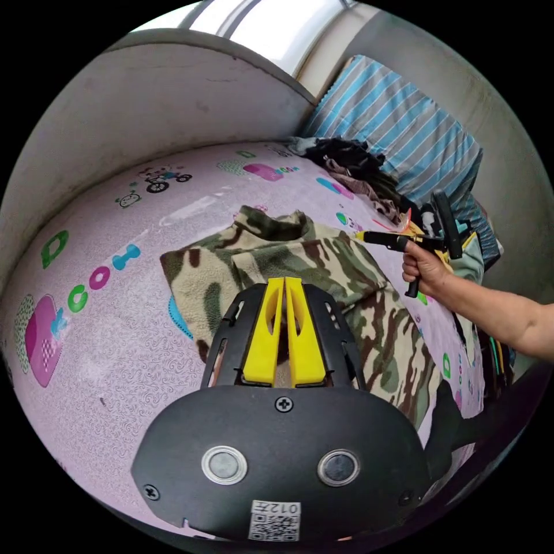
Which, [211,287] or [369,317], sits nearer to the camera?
[211,287]

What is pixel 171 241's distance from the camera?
0.783 ft

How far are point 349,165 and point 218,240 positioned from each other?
879mm

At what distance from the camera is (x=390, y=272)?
44.1 cm

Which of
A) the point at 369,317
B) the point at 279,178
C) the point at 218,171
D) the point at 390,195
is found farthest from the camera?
the point at 390,195

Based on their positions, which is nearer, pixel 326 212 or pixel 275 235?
pixel 275 235

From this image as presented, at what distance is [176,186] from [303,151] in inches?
34.99

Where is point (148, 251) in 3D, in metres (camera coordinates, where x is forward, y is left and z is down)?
(0.213, 0.217, -0.049)

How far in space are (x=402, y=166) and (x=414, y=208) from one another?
1.083 feet

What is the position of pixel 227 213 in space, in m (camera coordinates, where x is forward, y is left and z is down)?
(0.322, 0.115, -0.148)

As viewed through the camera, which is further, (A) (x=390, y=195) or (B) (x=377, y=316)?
(A) (x=390, y=195)

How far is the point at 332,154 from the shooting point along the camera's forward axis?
2.432 ft

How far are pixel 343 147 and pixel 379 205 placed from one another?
1.254 ft

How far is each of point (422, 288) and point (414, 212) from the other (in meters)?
1.123

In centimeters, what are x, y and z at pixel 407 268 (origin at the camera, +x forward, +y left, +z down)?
(24.7, -23.7, -2.6)

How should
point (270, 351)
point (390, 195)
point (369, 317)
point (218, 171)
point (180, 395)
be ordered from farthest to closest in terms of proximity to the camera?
1. point (390, 195)
2. point (218, 171)
3. point (369, 317)
4. point (180, 395)
5. point (270, 351)

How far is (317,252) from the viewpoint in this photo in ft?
1.039

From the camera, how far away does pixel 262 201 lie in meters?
0.394

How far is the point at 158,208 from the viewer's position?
0.266 m

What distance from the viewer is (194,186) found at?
1.118 feet

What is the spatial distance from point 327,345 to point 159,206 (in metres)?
0.393

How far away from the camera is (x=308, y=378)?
61 mm

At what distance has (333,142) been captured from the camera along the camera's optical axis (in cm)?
68.6
